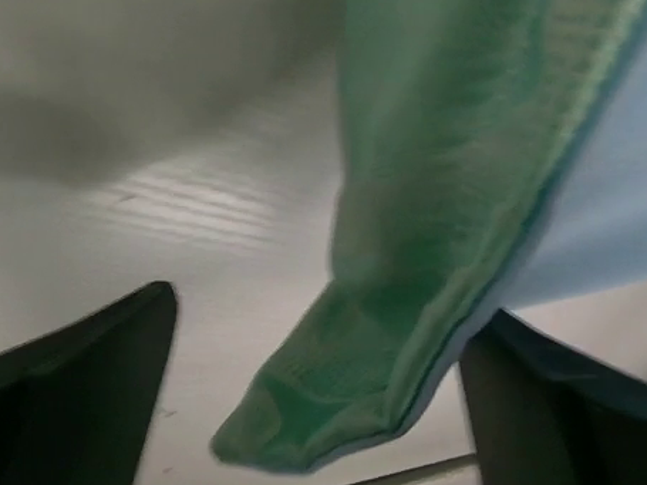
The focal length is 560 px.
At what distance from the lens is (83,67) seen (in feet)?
0.465

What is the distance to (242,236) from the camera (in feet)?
0.660

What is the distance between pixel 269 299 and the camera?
0.226 metres

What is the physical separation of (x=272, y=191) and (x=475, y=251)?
3.89 inches

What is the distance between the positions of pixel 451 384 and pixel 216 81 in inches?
10.90

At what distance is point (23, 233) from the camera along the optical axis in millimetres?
157

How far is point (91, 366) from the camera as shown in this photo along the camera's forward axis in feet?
0.329

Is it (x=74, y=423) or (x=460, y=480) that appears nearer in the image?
(x=74, y=423)

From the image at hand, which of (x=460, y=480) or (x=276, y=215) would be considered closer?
(x=276, y=215)

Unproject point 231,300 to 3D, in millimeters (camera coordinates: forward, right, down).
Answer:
(215, -35, 22)

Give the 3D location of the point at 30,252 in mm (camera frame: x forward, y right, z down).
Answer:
(161, -84, 3)

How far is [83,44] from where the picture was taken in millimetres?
139

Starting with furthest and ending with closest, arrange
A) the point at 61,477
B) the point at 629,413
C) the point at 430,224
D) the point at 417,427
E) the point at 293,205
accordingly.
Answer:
the point at 417,427 → the point at 293,205 → the point at 430,224 → the point at 61,477 → the point at 629,413

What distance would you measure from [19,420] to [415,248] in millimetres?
82

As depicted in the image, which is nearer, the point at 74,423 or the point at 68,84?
the point at 74,423

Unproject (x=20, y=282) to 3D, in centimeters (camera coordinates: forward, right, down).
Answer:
(16.4, -8.9, 1.2)

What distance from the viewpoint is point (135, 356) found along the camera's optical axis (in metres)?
0.122

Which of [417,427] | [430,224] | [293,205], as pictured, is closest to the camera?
[430,224]

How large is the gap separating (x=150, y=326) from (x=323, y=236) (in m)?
0.104

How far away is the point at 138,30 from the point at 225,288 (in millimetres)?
98

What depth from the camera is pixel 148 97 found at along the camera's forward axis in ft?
0.510

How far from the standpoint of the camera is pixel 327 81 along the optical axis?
0.185m

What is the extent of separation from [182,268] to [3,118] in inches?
2.95
